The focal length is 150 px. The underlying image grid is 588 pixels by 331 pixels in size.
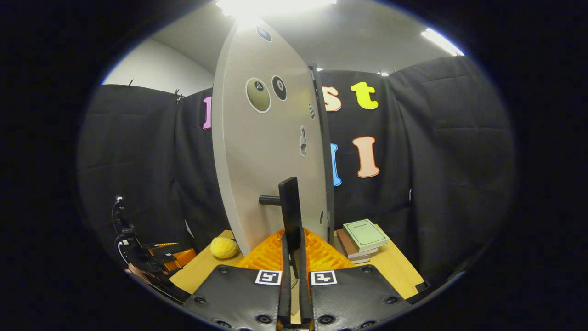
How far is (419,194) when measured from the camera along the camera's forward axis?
643 mm

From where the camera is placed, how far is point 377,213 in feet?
2.976

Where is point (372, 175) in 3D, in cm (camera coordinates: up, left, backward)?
(-4.9, -53.1, -89.9)

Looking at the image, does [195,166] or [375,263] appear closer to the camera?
[375,263]

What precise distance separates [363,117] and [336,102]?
22.5cm

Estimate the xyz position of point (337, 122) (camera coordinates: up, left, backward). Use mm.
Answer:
(349, -282, -889)

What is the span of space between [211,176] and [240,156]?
89.3 centimetres

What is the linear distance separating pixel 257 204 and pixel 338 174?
0.829 m

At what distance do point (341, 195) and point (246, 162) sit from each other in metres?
0.875

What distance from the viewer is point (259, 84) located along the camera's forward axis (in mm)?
136

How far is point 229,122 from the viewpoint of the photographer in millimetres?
101

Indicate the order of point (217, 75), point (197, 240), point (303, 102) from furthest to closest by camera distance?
point (197, 240) → point (303, 102) → point (217, 75)

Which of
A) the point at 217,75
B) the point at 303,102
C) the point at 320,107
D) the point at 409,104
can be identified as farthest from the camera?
the point at 409,104

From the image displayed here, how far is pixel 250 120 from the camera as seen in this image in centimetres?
12.5

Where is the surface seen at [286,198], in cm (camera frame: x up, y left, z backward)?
(-2.7, 0.6, -11.6)

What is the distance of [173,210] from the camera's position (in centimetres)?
81.0

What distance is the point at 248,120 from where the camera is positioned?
122 millimetres

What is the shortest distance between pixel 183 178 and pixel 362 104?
1.426 m

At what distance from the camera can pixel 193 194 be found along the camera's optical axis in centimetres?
83.8

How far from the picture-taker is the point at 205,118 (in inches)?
33.50

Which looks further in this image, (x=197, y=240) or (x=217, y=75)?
(x=197, y=240)

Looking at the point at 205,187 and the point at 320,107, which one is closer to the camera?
the point at 320,107

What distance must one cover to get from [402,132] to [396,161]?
9.41 inches
